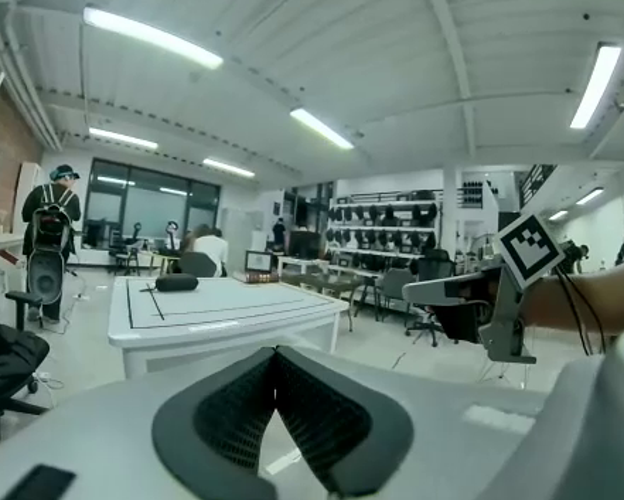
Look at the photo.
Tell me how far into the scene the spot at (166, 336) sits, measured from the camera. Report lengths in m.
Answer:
0.4 metres
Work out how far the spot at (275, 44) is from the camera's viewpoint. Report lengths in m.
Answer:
1.5 metres
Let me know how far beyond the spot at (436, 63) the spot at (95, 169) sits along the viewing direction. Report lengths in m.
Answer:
1.4 metres
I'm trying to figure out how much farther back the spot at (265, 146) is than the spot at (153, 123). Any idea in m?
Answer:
1.3 metres
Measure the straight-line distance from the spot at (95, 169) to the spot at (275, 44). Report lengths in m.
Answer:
4.6 metres
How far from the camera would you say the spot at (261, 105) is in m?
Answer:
2.6 metres
